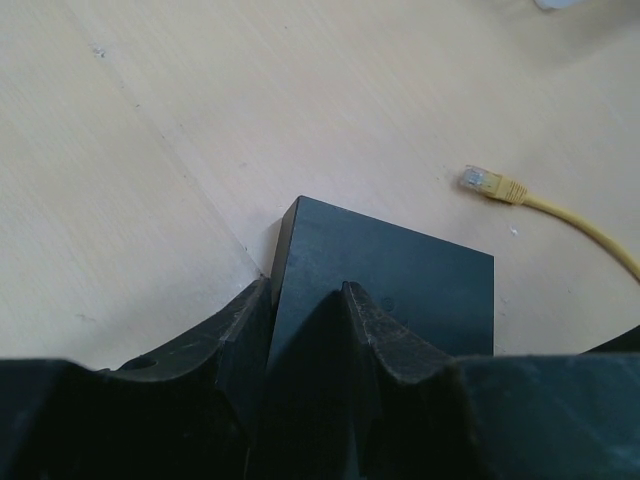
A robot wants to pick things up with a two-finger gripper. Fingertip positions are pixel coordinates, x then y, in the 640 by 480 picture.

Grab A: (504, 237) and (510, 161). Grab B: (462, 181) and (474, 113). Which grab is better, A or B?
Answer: A

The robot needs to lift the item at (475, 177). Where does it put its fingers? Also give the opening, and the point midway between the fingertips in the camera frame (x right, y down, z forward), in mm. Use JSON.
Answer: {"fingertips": [[508, 224], [510, 172]], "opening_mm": 36, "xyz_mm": [111, -29, 231]}

